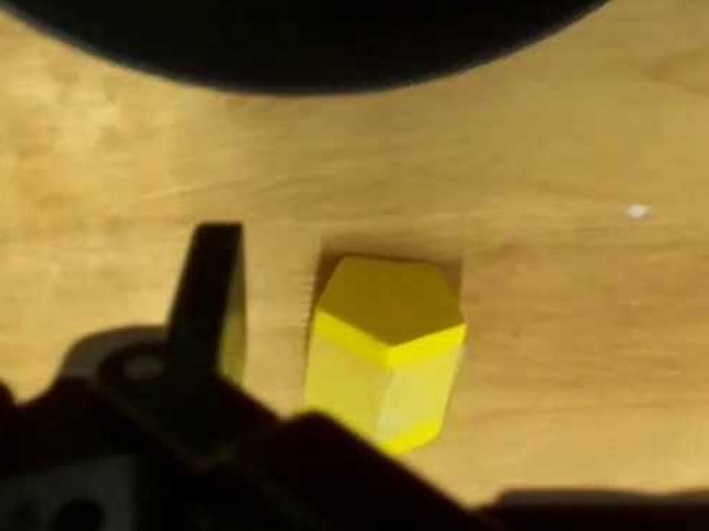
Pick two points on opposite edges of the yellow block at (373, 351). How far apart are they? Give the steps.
Real size ≈ 3.9 cm
Endpoints: (308, 340), (458, 367)
Apparent size = √((458 - 308)² + (367 - 340)²) = 152 px
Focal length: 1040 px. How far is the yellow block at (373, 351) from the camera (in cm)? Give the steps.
Depth = focal length · real size / apparent size = 1040 · 3.9 / 152 = 26.7 cm
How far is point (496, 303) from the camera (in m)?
0.294
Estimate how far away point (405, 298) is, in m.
0.270
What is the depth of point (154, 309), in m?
0.290
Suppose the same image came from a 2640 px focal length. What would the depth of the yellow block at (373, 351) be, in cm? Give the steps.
Depth = focal length · real size / apparent size = 2640 · 3.9 / 152 = 67.7 cm
